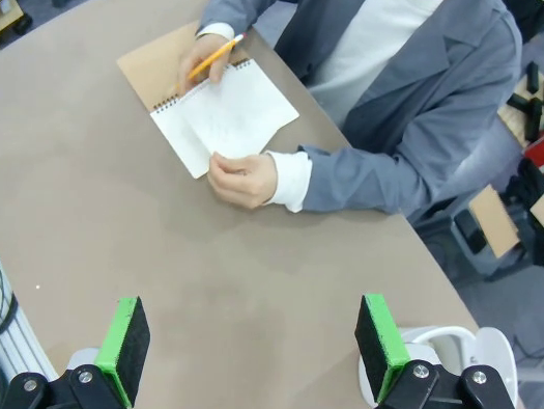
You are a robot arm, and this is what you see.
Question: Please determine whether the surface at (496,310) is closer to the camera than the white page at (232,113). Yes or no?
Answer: No.

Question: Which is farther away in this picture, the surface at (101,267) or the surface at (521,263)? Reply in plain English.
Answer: The farther one is the surface at (521,263).

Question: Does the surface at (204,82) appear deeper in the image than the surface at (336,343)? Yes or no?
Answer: Yes.

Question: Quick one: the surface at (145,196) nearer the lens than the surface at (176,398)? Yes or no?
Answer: No.

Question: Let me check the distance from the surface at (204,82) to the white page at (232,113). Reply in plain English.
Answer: ~7.9cm

